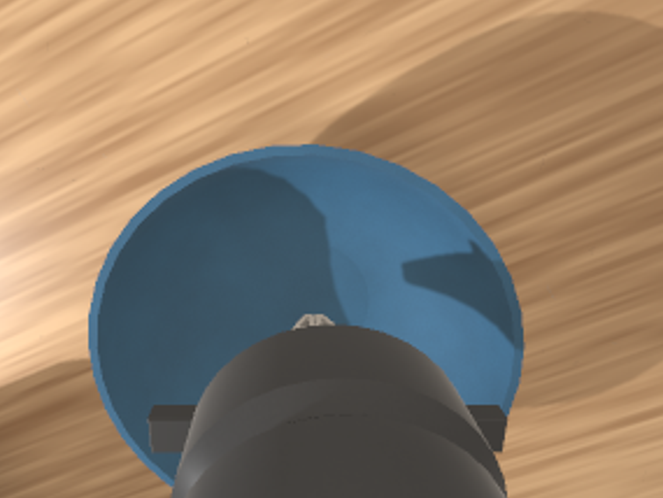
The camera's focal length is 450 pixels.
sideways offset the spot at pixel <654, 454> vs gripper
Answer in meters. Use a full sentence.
Compared with the fingertips, the spot at pixel <654, 454> sits off to the side by 0.162 m to the right.
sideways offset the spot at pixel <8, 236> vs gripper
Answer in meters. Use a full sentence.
Compared with the fingertips, the spot at pixel <8, 236> sits off to the side by 0.133 m to the left.
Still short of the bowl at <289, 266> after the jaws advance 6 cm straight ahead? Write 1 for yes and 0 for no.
0
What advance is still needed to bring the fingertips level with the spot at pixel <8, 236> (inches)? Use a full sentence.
Measured along the approach axis, the fingertips are short of the spot at pixel <8, 236> by 1.5 in.
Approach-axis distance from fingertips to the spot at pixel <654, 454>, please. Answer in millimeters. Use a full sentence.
Depth-wise, along the approach, the spot at pixel <654, 454> lies in front of the fingers by 22 mm.
